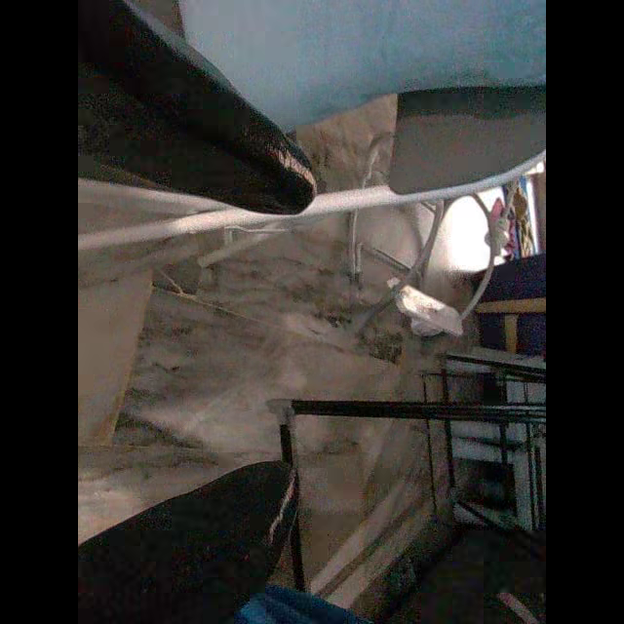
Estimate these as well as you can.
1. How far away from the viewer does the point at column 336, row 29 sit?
30.7 centimeters
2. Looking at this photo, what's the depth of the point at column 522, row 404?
72.9 centimeters
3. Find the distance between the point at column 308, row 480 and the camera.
103.3 centimeters
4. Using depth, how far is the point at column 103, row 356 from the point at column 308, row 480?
60.1 centimeters
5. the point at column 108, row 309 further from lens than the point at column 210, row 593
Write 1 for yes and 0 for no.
1
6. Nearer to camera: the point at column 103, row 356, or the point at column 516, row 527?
the point at column 103, row 356
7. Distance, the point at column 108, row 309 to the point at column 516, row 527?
143.1 centimeters
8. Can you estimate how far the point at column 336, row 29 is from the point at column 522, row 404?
68.1 centimeters
